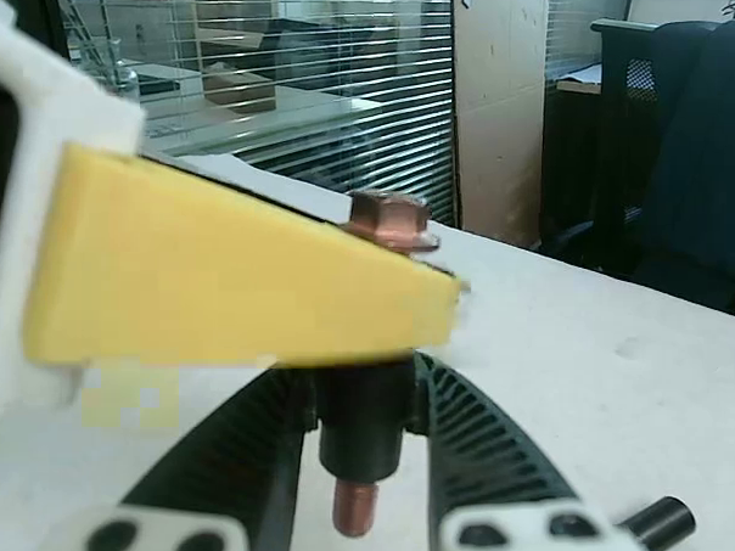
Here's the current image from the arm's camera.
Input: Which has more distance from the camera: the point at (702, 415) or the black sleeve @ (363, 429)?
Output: point at (702, 415)
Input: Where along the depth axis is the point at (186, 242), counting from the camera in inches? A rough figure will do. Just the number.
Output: 3
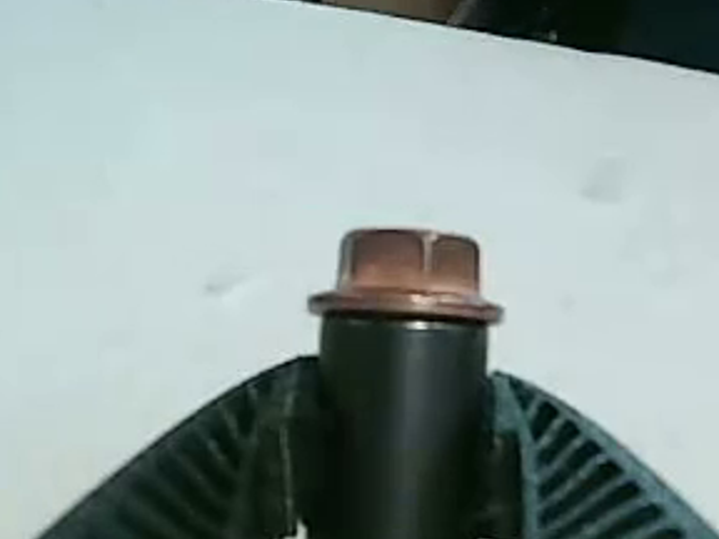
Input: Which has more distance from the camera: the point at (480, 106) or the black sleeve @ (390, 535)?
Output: point at (480, 106)
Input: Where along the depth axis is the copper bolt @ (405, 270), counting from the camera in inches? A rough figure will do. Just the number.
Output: 5
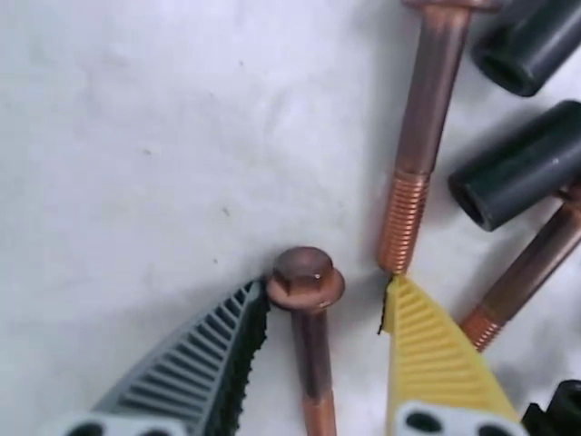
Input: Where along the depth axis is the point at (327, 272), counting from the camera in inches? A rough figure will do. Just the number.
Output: 5
